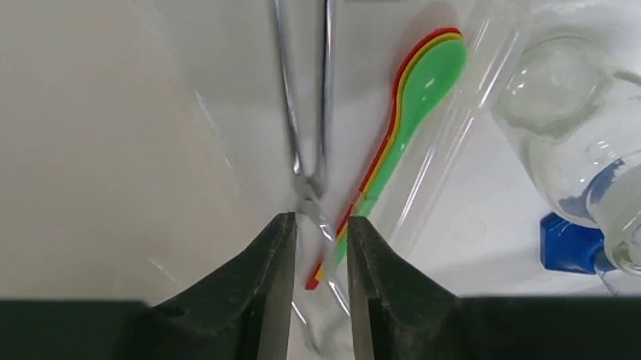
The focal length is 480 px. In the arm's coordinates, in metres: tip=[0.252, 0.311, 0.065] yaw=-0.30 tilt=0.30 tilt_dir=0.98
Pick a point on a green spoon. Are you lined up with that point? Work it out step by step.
Green spoon: at (436, 72)
Spot straight below the gripper: (310, 140)
Offset right in the image ≈ 0.045 m
Offset up in the image ≈ 0.033 m
Image right, in the arm's axes = (cos(yaw), sin(yaw)) = (cos(-0.30), sin(-0.30)) = (0.955, -0.296)
Image up, in the arm's axes = (-sin(yaw), cos(yaw)) = (0.296, 0.955)
Move = offset right · image right + offset up · image up = 0.045 · (0.955, -0.296) + 0.033 · (0.296, 0.955) = (0.053, 0.018) m
Target = tip + move = (0.252, 0.311) + (0.053, 0.018) = (0.305, 0.329) m
Length of the move = √(0.053² + 0.018²) = 0.056 m
Lined up (within 0.02 m)? 0.056 ≥ 0.02, so no
